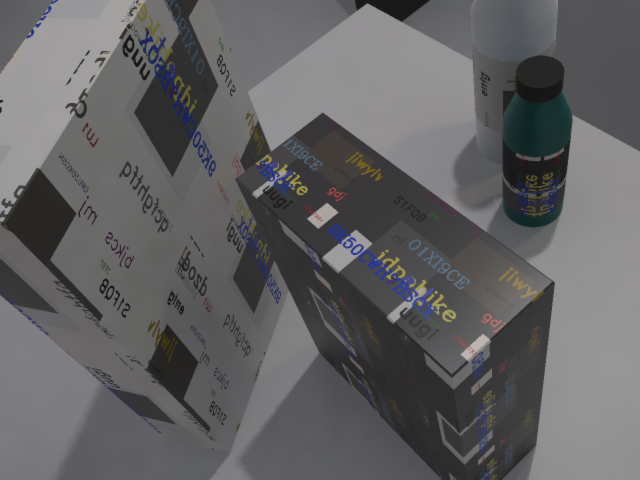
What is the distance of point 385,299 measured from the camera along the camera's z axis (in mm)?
305

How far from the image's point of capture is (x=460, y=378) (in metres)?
0.287

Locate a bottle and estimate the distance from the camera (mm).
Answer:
(536, 143), 477 mm

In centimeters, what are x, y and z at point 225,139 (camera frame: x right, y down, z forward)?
(-5.9, -6.2, 43.7)

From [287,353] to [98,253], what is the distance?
0.771 ft

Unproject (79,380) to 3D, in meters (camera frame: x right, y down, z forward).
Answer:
(-0.193, 0.113, 0.564)

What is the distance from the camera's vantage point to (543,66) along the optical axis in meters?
0.457

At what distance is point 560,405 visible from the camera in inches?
18.62

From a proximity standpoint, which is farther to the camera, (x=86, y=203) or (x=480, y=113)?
(x=480, y=113)

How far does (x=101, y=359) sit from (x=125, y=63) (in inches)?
6.51

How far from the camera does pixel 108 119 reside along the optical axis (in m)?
0.327

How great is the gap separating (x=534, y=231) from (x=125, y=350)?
33.5cm

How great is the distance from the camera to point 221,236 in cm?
44.9

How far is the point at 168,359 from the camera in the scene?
0.406 metres

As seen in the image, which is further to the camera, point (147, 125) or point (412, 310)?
point (147, 125)

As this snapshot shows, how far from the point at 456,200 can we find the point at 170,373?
28.9cm

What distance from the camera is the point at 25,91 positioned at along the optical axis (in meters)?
0.320
